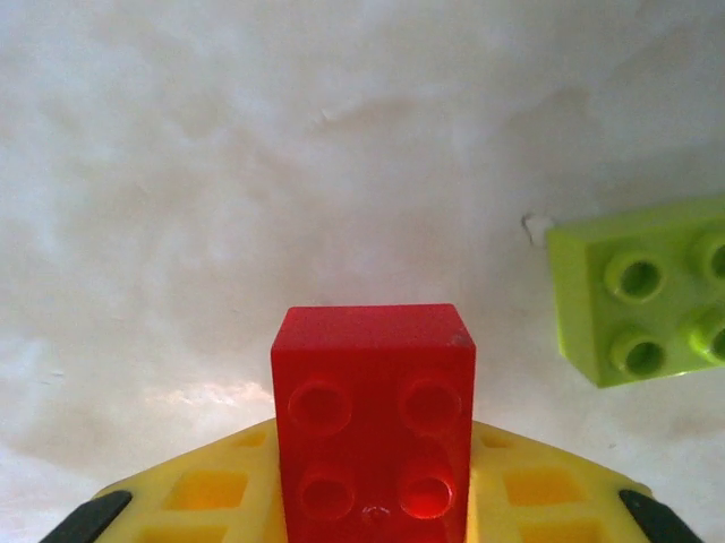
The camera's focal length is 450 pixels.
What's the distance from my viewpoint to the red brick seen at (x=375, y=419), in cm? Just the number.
7.1
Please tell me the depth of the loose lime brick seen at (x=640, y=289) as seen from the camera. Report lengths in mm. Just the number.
83
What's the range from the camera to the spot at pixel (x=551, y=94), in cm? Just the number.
9.4
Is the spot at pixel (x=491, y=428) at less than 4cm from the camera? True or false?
False
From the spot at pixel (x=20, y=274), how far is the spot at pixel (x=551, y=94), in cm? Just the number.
12.9
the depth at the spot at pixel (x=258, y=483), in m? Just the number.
0.066
